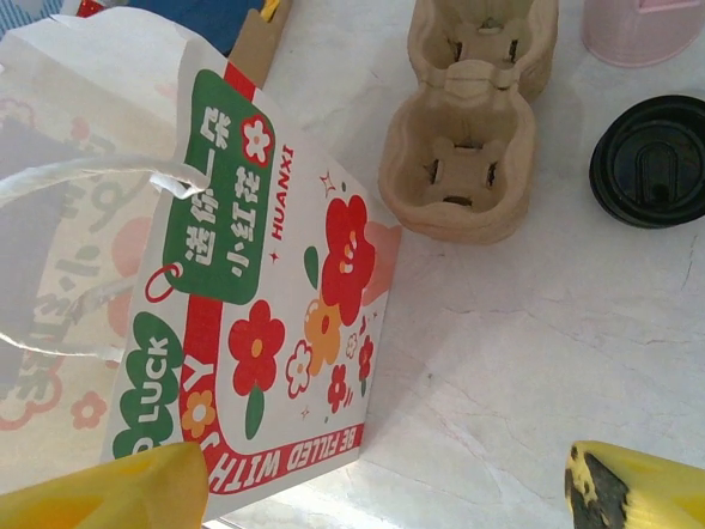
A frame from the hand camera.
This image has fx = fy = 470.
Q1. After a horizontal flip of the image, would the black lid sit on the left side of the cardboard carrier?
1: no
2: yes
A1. 2

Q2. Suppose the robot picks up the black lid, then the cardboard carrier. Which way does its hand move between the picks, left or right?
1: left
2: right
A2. 1

